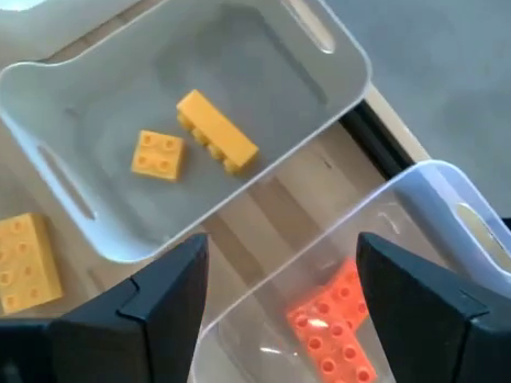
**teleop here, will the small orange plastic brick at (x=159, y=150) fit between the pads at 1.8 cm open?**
no

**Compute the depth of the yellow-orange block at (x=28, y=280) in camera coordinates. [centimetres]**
24.3 cm

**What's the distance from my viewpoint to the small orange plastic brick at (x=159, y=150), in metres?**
0.260 m

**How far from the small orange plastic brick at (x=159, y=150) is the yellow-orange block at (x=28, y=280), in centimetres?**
12.7 cm

